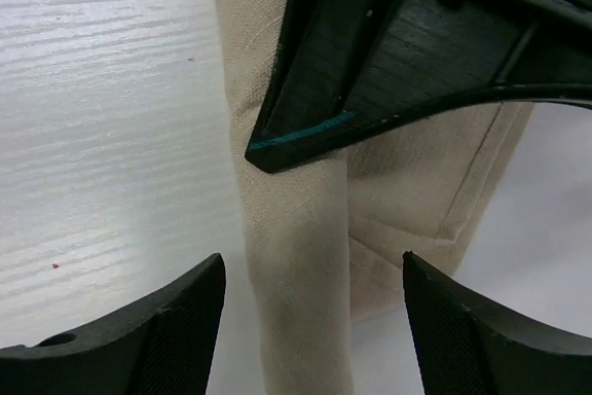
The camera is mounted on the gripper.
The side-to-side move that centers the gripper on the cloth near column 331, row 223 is 0.7 cm right.
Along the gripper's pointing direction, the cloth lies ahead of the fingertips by 0.9 cm.
